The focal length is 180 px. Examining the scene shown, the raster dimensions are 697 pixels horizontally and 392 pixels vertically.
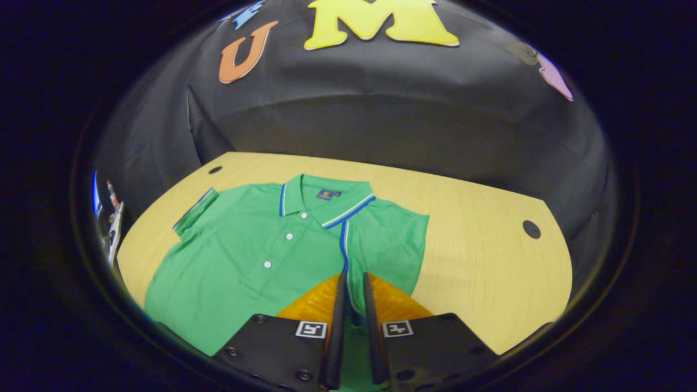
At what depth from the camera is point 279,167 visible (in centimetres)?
39.5

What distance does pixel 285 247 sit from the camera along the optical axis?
0.200 meters

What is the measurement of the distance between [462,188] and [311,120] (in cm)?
37.6

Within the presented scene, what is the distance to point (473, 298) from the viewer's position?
12.5 centimetres

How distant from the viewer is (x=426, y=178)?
1.129ft

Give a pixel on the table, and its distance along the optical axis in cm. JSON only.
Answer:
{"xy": [479, 261], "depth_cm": 16.6}

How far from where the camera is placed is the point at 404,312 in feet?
0.264

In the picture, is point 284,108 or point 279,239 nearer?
point 279,239

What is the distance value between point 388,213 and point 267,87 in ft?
1.490

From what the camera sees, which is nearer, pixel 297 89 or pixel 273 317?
pixel 273 317

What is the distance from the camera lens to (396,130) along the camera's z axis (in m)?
0.323

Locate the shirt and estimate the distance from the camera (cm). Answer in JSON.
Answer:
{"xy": [245, 256], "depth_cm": 18.1}

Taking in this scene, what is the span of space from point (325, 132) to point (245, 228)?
29.1 cm

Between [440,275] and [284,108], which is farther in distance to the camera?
[284,108]

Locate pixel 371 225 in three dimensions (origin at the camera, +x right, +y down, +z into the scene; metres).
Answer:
(0.030, 0.038, 0.235)

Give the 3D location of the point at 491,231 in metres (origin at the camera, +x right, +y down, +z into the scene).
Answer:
(0.224, 0.055, 0.206)

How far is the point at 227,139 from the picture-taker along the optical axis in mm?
492

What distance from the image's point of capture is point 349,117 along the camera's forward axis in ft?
1.098

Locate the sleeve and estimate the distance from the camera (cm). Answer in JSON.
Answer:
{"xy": [353, 256], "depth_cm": 19.1}
